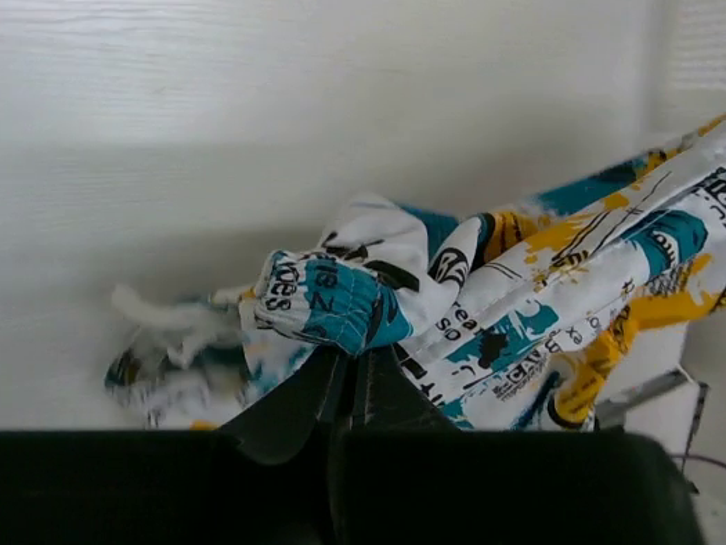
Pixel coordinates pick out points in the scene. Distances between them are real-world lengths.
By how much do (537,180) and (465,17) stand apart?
165 millimetres

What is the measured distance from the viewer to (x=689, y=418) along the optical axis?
0.830 metres

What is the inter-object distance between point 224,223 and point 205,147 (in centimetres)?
5.0

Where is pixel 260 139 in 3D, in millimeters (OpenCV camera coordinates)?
(-66, -87, 357)

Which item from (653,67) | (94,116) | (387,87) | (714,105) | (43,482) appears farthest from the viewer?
(714,105)

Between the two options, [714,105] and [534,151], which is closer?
[534,151]

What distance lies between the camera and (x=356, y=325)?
0.117m

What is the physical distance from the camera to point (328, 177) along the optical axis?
0.390 meters

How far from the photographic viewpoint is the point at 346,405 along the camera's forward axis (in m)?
0.095

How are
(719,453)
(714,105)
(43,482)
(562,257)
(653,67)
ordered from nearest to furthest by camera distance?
(43,482) → (562,257) → (653,67) → (714,105) → (719,453)

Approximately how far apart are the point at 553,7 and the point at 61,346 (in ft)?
1.491

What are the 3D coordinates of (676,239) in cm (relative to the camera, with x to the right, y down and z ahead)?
(11.7, -1.2, 19.8)

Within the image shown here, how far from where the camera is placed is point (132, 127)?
316 millimetres

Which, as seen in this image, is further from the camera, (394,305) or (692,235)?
(692,235)

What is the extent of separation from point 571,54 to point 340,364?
0.468 m

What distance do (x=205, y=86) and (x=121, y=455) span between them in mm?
330

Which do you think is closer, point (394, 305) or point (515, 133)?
point (394, 305)

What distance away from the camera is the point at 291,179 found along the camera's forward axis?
376 millimetres

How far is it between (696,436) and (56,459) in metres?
1.016

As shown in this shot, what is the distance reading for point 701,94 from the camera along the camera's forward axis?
1.994ft

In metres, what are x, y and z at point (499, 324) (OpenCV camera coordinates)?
(0.045, 0.017, 0.177)

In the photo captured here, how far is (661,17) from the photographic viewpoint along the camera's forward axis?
53.4cm

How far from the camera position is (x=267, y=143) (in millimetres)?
360
